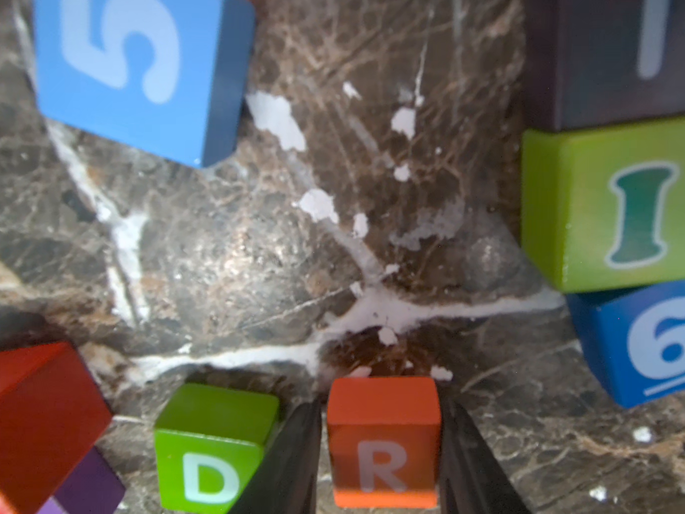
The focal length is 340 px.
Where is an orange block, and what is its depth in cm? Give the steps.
Position in the image: (384, 415)
Edge pixels: (328, 442), (439, 442)
Size in the image = 439 - 328 = 111 px
True size ≈ 2.7 cm
Distance = focal length * true size / size in the image = 340 * 2.7 / 111 = 8.3 cm
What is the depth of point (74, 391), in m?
0.094
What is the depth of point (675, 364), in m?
0.074
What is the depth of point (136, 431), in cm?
10.6
